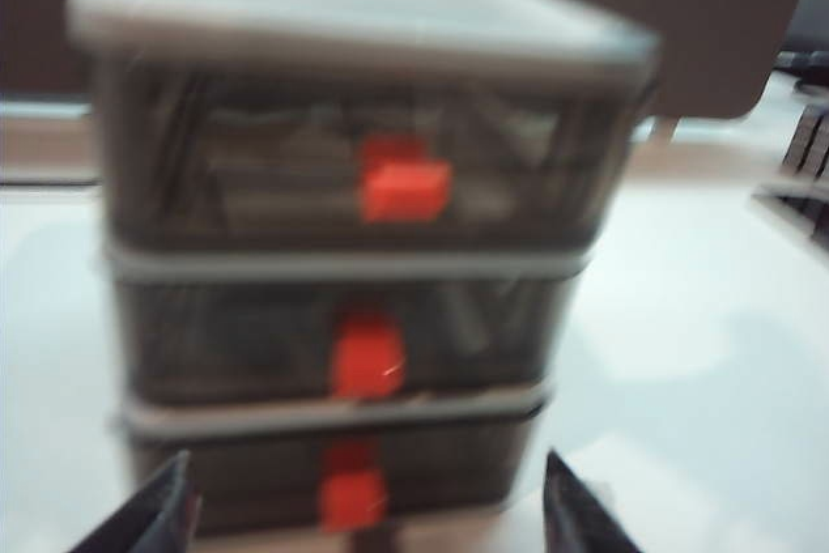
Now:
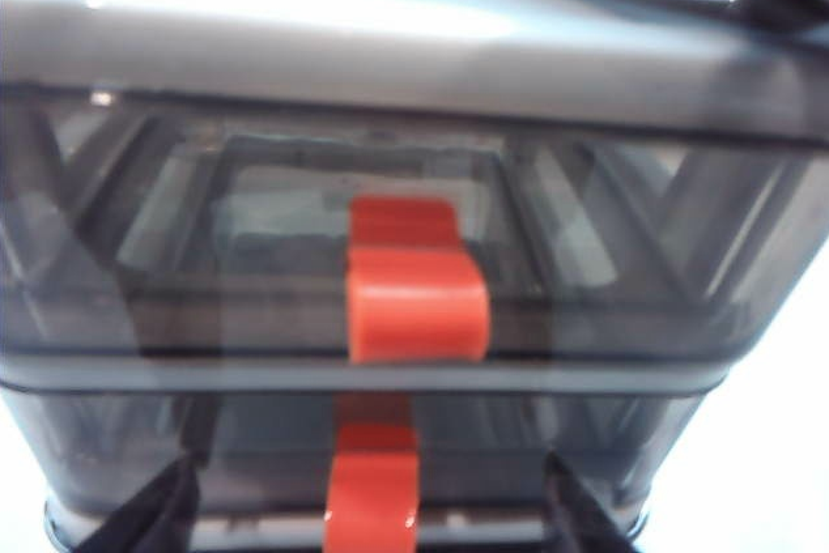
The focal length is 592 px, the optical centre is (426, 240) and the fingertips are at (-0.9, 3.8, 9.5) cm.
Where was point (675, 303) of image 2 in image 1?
[552, 218]
